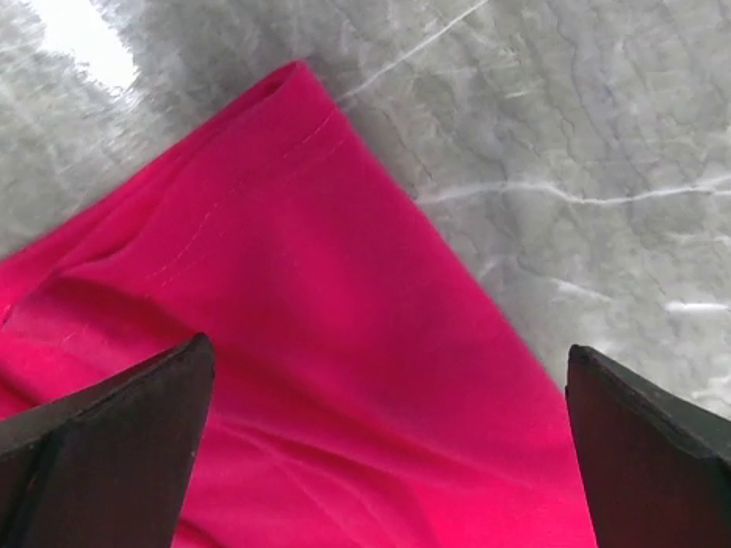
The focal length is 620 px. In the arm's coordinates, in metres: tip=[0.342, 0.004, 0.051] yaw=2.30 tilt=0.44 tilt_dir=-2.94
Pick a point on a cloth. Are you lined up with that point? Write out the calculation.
Cloth: pixel (385, 501)
Going straight down, the gripper lands at: (365, 287)
Offset right in the picture: about 0.004 m
Offset up in the picture: about -0.085 m
Picture right, in the arm's axes = (cos(yaw), sin(yaw)) = (cos(2.30), sin(2.30)) = (-0.666, 0.746)
Picture up, in the arm's axes = (-sin(yaw), cos(yaw)) = (-0.746, -0.666)
Move = offset right * picture right + offset up * picture up = 0.004 * (-0.666, 0.746) + (-0.085) * (-0.746, -0.666) = (0.061, 0.060) m
Goal = tip + move = (0.342, 0.004) + (0.061, 0.060) = (0.403, 0.064) m
Length of the move = sqrt(0.061^2 + 0.060^2) = 0.086 m
Lined up (within 0.02 m)? 0.086 >= 0.02, so no
